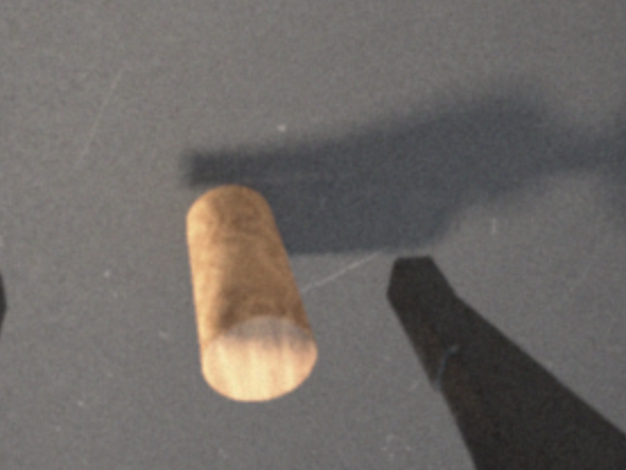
### At what distance from the camera does the point at (337, 453) appear? Give it in centimeters. A rough figure will do. Answer in JSON.
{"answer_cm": 26}

### At what distance from the camera does the point at (7, 457) appear? Give it in centimeters. A rough figure will do. Answer in JSON.
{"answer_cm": 22}

### At what distance from the camera does the cylinder at pixel (247, 297) appear? Give it in centimeters. A rough figure will do. Answer in JSON.
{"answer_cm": 14}

### At what distance from the camera does the point at (581, 195) appear? Give it in centimeters. A rough figure will do. Answer in JSON.
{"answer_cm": 22}

### At what distance from the camera does the point at (430, 439) appear? Give it in centimeters. A rough figure will do. Answer in JSON.
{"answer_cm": 27}

### At what distance from the camera does the point at (346, 238) appear? Give it in centimeters. A rough figure will do. Answer in JSON.
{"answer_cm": 20}

